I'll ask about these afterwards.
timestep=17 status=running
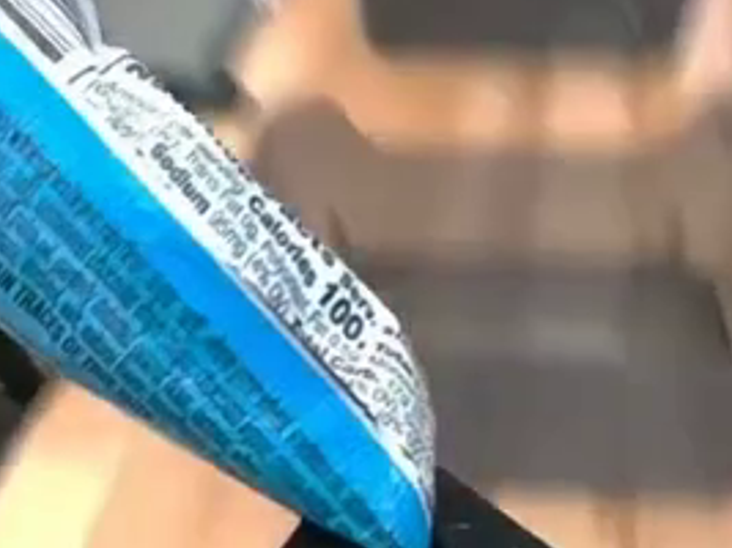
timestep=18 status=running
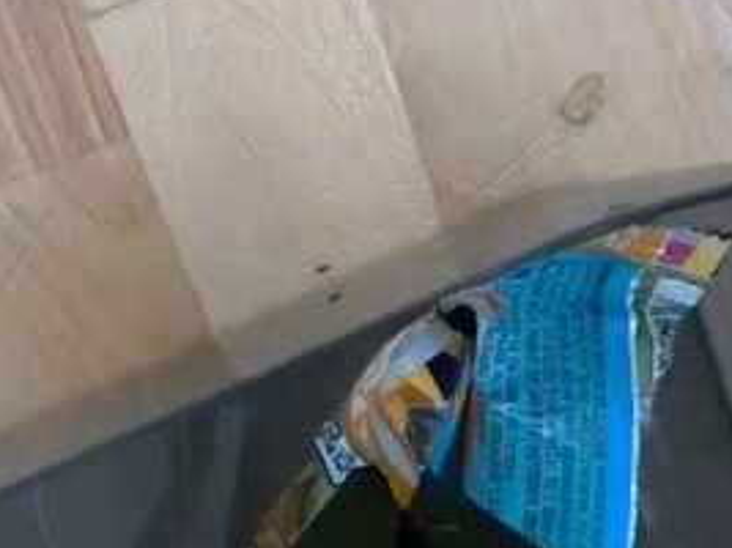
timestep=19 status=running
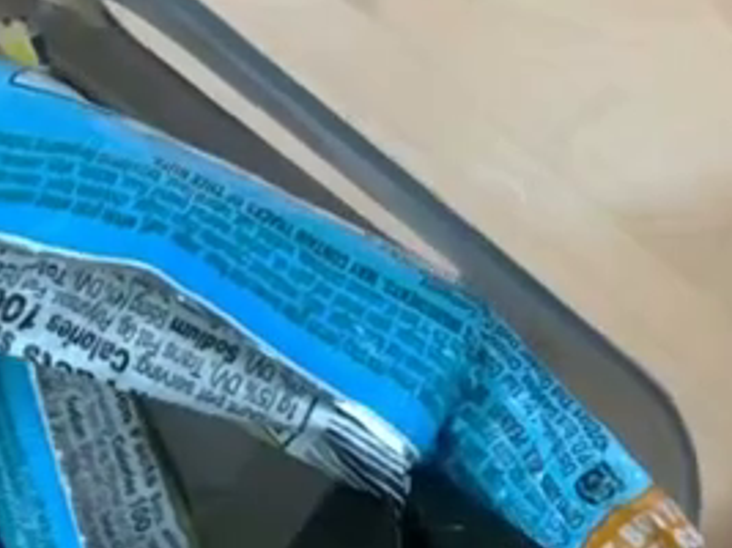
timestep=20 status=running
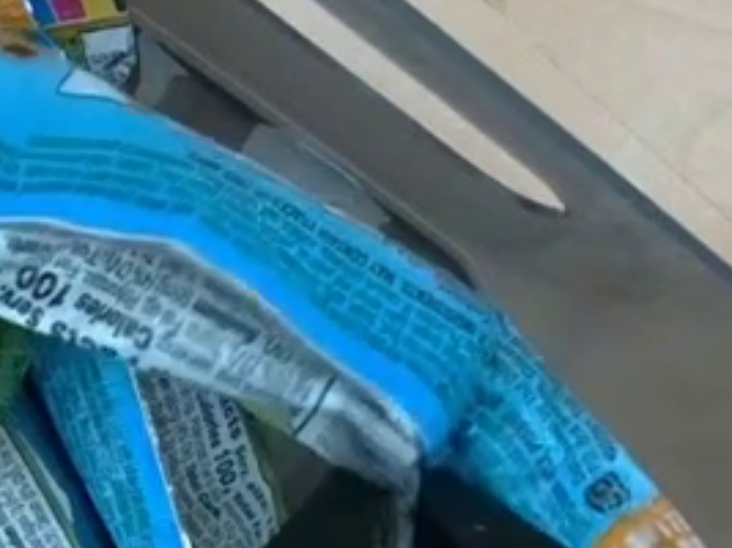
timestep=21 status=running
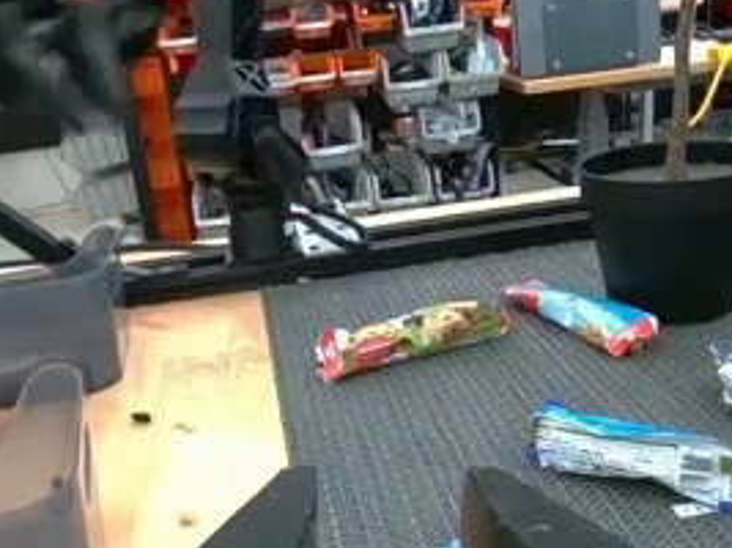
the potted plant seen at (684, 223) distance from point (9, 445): 0.42 m.
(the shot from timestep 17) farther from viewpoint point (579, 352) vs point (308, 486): Point (579, 352).
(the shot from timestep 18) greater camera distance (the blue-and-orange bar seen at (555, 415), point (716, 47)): Point (716, 47).
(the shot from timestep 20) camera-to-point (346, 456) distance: 0.09 m.
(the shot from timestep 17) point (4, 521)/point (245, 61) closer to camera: Point (4, 521).
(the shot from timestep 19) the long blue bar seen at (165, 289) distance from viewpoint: 0.09 m.
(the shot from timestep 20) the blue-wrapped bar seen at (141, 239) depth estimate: 0.09 m.
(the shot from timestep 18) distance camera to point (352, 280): 0.17 m.
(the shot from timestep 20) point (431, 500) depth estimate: 0.09 m.
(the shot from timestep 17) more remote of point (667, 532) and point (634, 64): Point (634, 64).
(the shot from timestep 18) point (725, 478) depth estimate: 0.18 m.
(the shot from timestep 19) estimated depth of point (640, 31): 0.20 m.
